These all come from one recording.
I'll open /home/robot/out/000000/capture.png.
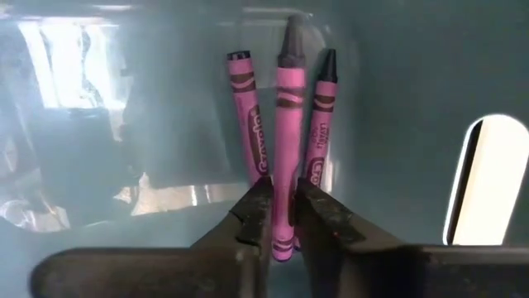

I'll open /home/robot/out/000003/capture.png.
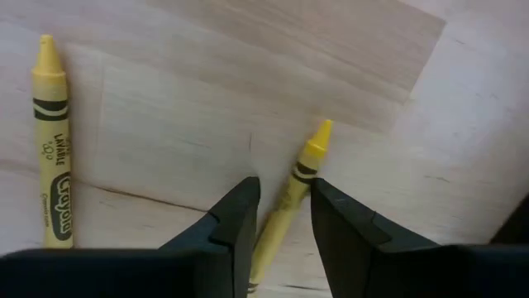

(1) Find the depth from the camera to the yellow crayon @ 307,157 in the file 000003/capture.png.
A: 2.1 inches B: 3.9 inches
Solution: B
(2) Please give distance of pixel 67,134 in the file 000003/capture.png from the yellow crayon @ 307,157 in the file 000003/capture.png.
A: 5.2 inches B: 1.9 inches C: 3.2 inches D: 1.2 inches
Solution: C
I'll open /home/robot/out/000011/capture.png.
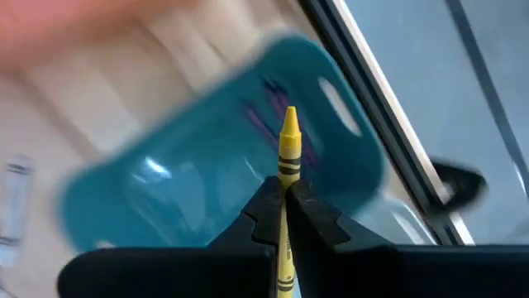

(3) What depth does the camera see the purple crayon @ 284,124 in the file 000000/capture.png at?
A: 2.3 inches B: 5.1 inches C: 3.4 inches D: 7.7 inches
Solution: C
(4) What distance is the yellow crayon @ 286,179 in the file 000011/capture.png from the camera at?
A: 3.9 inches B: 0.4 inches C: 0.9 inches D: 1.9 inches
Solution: A
